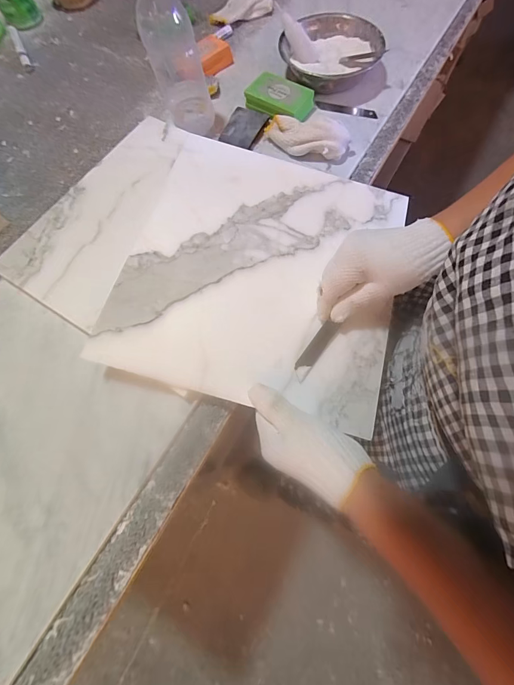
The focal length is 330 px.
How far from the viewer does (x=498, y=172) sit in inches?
11.31

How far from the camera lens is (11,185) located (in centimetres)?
50.4

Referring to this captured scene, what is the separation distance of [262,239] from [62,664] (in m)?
0.42

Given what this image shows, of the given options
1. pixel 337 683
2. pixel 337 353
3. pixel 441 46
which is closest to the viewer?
pixel 337 353

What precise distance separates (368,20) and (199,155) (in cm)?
37.2

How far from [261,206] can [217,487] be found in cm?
92.5

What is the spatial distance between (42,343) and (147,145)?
0.30 metres

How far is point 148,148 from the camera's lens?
0.46 m

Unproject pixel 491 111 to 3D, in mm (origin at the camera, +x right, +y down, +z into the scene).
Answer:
(1185, -1171, 1394)

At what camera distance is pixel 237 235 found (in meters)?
0.38

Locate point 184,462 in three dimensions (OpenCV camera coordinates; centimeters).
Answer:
(-6.9, 11.3, 37.7)

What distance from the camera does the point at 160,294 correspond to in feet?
1.21

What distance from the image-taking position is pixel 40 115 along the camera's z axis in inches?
21.12

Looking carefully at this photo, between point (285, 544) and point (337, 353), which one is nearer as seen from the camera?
point (337, 353)

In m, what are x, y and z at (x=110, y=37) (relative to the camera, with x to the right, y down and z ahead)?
(-0.284, -0.599, 0.578)

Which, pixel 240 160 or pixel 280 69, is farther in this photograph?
pixel 280 69

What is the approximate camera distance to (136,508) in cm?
37.1

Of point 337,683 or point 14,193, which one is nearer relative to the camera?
point 14,193

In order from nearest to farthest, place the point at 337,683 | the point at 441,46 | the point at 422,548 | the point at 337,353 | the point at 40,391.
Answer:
1. the point at 422,548
2. the point at 337,353
3. the point at 40,391
4. the point at 441,46
5. the point at 337,683

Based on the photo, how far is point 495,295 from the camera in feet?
0.55

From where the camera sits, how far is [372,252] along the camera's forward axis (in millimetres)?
313

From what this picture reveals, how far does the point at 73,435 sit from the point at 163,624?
889 mm

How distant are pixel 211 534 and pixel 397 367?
35.24 inches
